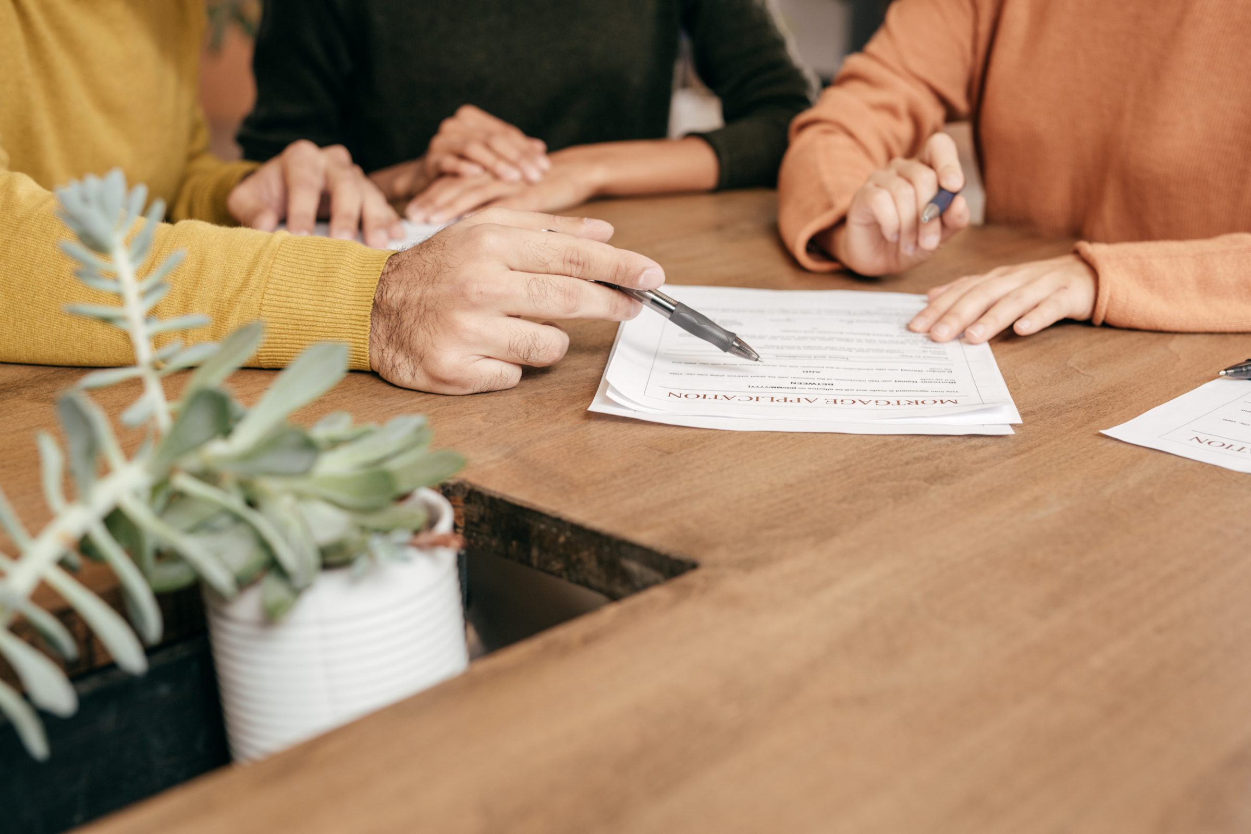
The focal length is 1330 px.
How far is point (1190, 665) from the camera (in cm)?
48.5
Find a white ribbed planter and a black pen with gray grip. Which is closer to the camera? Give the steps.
White ribbed planter: pixel (338, 647), depth ≈ 47.7 cm
Black pen with gray grip: pixel (691, 321), depth ≈ 72.1 cm
Compare the depths: 47.7 < 72.1
Answer: white ribbed planter
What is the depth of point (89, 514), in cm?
42.8
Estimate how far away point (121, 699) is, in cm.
53.3
